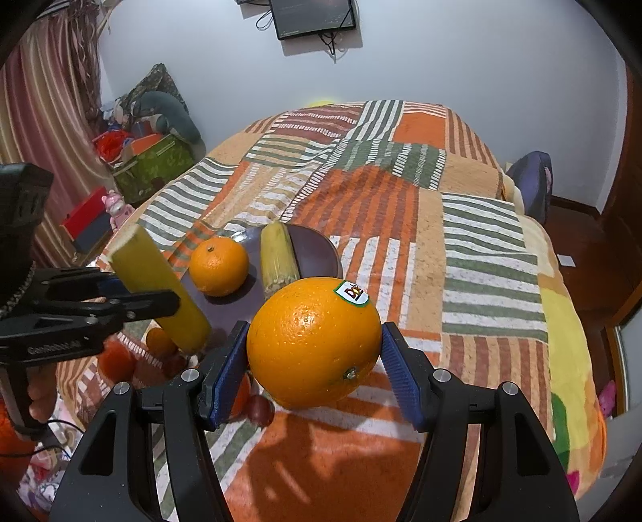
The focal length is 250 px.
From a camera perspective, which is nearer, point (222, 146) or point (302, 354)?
point (302, 354)

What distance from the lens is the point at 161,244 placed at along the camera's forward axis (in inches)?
15.01

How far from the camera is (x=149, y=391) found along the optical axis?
65mm

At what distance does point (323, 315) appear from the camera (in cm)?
9.5

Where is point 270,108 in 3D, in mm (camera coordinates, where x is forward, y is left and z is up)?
(1205, 251, 904)

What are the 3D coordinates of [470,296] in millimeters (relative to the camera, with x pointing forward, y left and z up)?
(209, -154, -30)

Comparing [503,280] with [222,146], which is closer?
[503,280]

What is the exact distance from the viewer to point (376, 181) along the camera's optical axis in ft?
1.236

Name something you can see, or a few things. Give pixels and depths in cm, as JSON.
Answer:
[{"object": "brand sticker", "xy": [352, 293], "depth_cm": 10.6}]

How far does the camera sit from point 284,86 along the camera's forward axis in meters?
1.090

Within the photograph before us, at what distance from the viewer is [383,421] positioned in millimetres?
148

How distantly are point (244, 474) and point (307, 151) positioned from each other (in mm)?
533

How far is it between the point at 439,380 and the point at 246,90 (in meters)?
1.553

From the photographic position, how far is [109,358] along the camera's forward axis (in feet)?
0.603

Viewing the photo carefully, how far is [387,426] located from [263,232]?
23.9cm

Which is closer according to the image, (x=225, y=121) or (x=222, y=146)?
(x=222, y=146)

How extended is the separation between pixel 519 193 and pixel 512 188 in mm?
52

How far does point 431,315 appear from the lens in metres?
0.208
